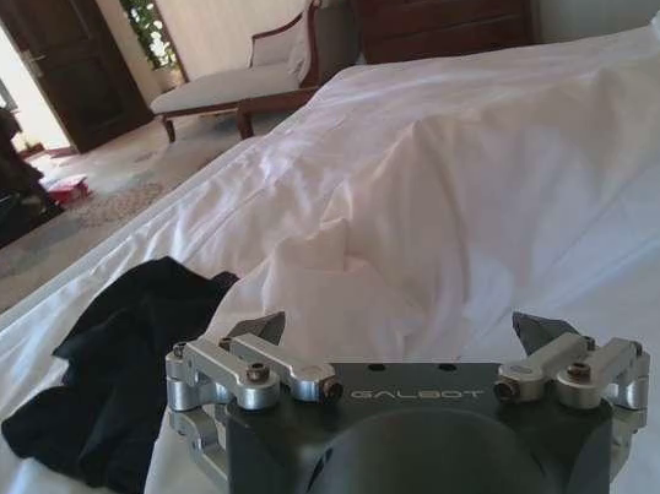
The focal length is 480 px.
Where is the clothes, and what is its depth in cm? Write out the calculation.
Pixel: (119, 385)
Endpoints: (65, 475), (158, 260)
Span in the image = sqrt((158 - 65)**2 + (475 - 260)**2) = 234 px
Real span ~ 26.9 cm
Depth = focal length * real span / span in the image = 480 * 26.9 / 234 = 55.2 cm
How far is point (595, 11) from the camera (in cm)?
311.3
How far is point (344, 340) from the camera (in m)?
0.293
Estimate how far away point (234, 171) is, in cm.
124.4
